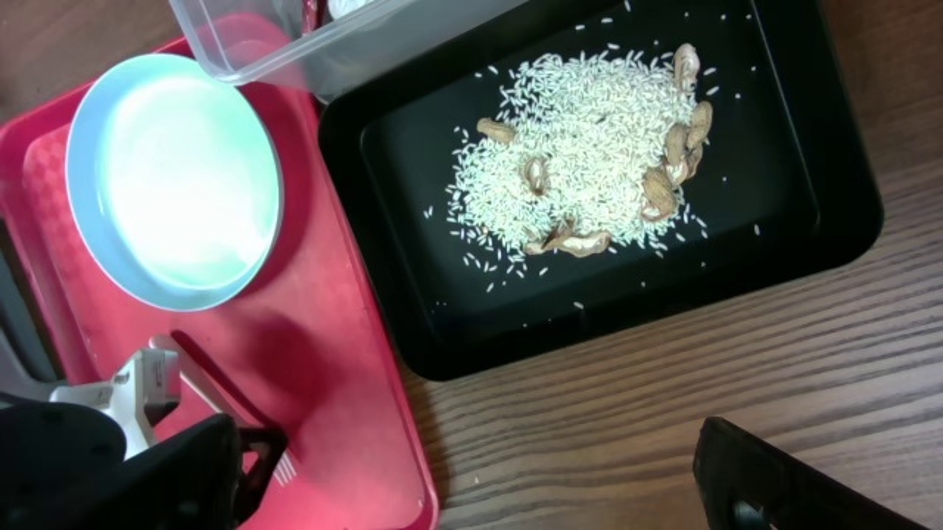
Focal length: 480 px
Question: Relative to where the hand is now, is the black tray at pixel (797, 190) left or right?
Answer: Right.

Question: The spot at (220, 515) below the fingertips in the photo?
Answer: Yes.

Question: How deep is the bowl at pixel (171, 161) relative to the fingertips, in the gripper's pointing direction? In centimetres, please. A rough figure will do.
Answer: 28 centimetres.

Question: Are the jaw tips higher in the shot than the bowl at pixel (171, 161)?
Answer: No.

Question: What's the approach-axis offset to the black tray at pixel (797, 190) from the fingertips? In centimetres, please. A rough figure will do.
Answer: 19 centimetres.

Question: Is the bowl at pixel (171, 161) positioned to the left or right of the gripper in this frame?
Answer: Left.

